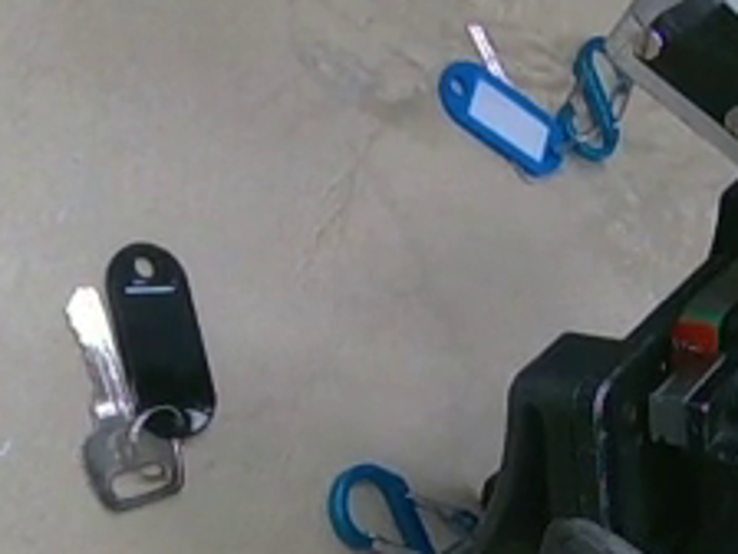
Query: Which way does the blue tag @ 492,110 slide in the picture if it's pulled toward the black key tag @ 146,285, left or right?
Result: left
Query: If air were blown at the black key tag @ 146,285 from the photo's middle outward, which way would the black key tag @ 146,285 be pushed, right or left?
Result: left
